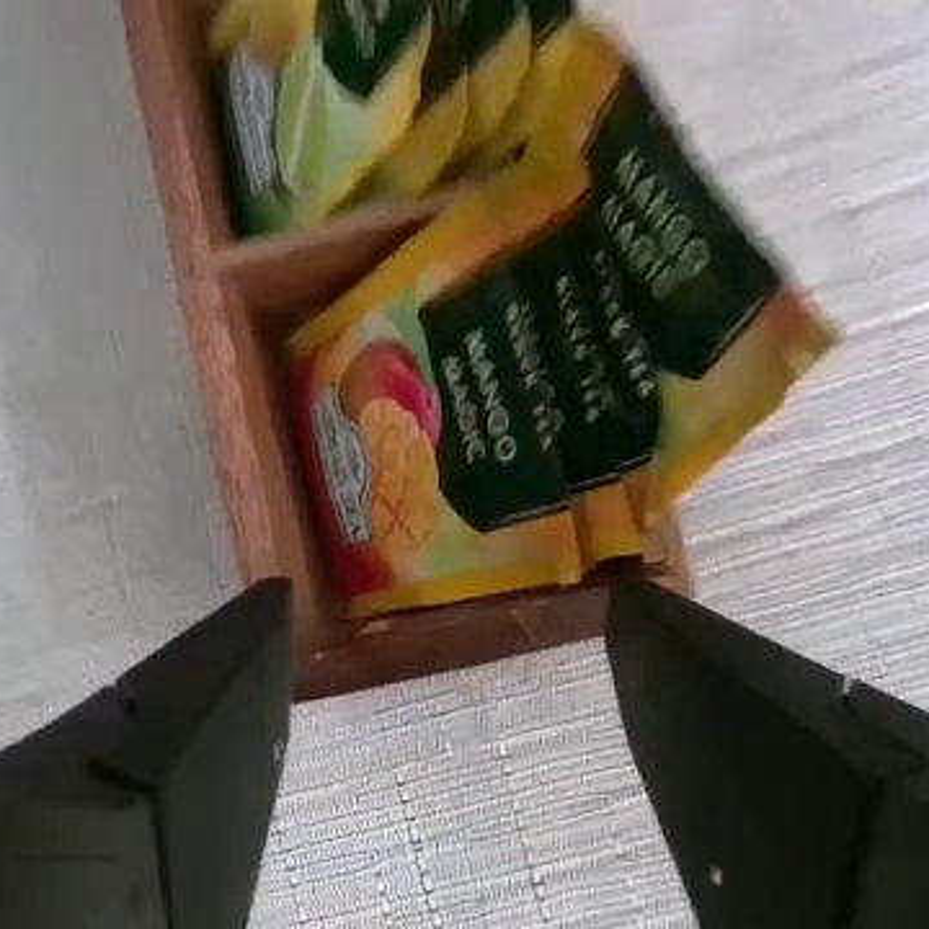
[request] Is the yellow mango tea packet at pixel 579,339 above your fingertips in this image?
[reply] Yep.
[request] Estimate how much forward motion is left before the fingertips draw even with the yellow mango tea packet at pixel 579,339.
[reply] Roughly 3.3 centimeters.
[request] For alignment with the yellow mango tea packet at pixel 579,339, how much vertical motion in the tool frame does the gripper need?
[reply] 2.8 centimeters up.
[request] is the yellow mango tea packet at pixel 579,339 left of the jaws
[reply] Nope.
